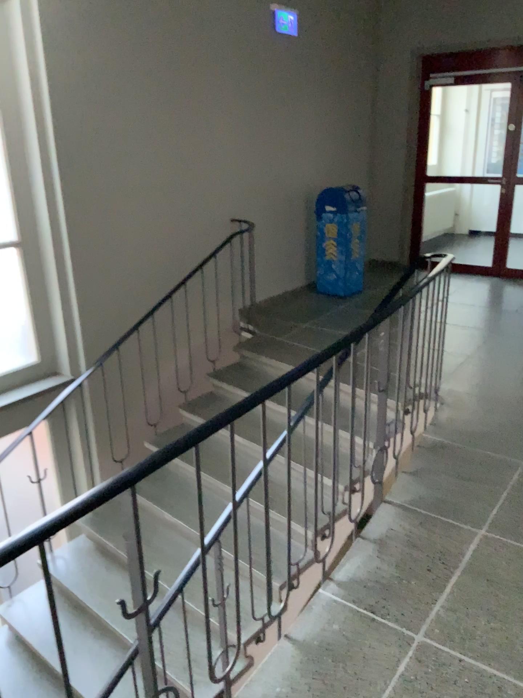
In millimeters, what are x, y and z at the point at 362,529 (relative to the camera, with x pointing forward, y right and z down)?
(2455, 430, 790)

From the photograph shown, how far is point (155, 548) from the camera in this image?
3400 millimetres

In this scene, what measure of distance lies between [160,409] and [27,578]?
4.79ft

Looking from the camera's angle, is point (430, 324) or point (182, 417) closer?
point (430, 324)

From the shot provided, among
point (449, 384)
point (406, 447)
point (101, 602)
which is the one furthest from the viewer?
point (449, 384)

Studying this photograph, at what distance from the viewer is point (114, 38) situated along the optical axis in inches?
153

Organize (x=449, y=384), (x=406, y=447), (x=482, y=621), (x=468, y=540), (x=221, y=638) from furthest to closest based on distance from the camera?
(x=449, y=384) → (x=406, y=447) → (x=221, y=638) → (x=468, y=540) → (x=482, y=621)

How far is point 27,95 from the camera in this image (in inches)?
142

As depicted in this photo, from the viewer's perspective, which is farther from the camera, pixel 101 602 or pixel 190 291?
pixel 190 291

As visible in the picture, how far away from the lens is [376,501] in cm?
264

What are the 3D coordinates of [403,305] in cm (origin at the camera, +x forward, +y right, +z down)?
(266, 65, -16)

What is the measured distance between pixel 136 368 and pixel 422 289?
236 centimetres

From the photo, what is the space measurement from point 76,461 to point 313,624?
290cm

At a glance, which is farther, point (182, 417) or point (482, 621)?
point (182, 417)

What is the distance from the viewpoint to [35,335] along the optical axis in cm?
405

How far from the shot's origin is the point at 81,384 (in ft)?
13.6

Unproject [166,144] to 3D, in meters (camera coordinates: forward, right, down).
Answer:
(4.42, -0.71, -1.49)

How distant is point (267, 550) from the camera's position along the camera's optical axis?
2.10m

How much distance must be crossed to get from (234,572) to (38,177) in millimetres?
2722

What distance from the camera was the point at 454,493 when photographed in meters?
2.68

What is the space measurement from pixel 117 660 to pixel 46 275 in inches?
95.7

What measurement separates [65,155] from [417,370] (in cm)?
258

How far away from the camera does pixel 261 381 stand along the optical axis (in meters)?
4.38
